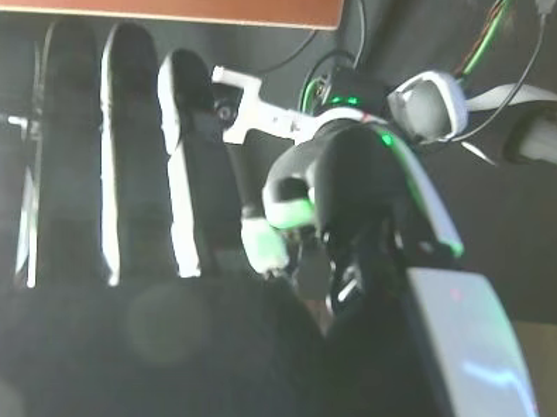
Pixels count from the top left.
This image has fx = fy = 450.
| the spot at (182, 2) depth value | 25 cm |
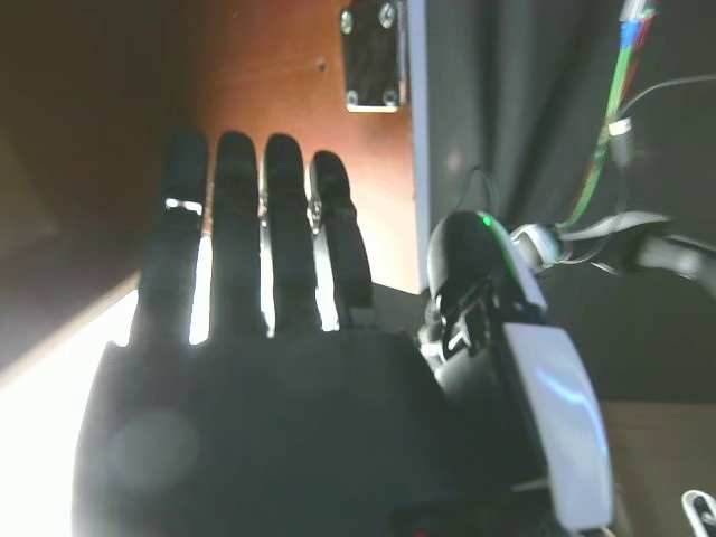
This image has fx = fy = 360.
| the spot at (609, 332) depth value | 89 cm |
